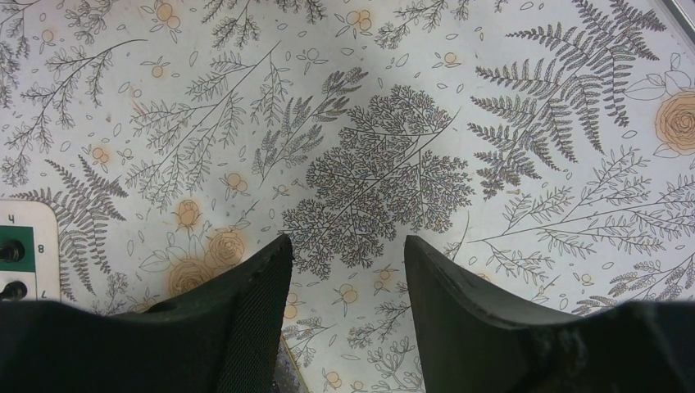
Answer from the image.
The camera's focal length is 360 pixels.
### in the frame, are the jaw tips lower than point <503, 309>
No.

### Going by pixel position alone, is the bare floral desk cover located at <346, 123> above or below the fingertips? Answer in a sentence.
In the picture, the bare floral desk cover located at <346, 123> is above the fingertips.

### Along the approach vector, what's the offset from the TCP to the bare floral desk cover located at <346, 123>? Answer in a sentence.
The approach-axis offset between the TCP and the bare floral desk cover located at <346, 123> is 12.1 centimetres.

